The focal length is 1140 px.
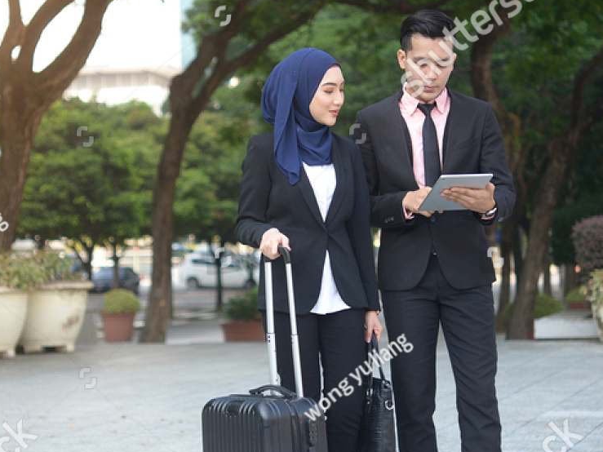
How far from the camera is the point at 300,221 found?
406cm

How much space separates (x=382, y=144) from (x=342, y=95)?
0.53 m

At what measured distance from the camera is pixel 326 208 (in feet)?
13.4

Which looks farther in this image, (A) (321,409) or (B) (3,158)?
(B) (3,158)

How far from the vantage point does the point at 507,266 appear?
2339 cm

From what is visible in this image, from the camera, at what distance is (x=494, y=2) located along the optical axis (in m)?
15.6

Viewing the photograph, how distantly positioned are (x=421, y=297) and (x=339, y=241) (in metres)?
0.39

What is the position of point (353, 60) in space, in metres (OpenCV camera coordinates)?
(1.01, -3.25, 22.90)

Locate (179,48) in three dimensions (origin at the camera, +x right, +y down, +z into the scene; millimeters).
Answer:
(-8131, -11745, 76132)

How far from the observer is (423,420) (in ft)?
13.8

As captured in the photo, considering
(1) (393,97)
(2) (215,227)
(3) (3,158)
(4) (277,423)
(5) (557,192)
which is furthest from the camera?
(2) (215,227)

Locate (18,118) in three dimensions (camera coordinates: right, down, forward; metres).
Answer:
(-3.47, -1.32, 13.89)

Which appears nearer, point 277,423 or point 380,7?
point 277,423

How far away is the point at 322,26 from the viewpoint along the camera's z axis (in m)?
23.8

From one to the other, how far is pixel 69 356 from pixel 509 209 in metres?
10.6

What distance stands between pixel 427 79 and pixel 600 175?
19070mm

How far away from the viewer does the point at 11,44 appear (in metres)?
14.0

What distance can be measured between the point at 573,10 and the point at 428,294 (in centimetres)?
1285

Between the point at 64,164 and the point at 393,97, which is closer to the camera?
the point at 393,97

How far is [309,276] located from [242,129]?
54.3ft

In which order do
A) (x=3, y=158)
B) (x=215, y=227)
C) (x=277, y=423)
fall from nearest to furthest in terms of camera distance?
1. (x=277, y=423)
2. (x=3, y=158)
3. (x=215, y=227)

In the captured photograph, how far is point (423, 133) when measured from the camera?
4311 millimetres

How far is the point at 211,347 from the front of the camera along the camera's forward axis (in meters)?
16.1
